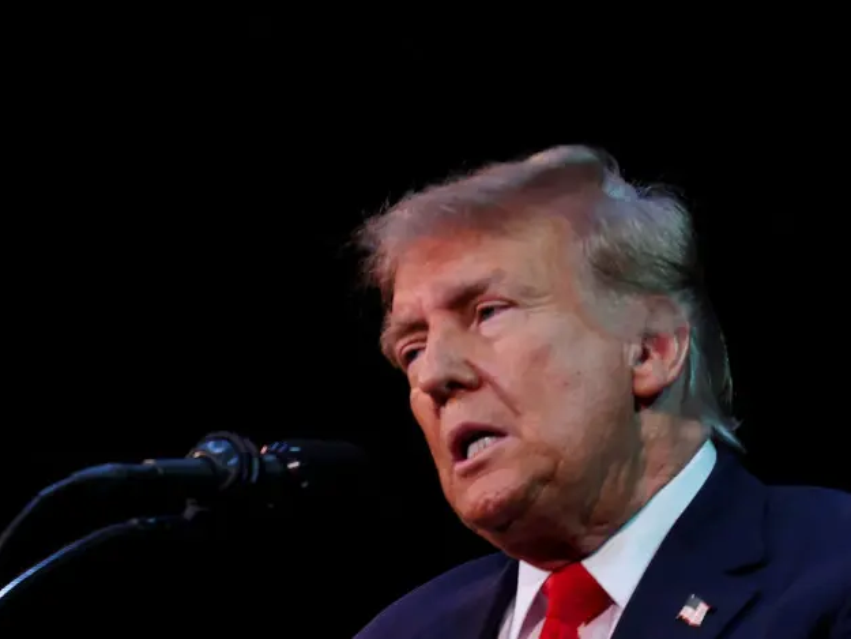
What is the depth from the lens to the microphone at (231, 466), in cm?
518.7
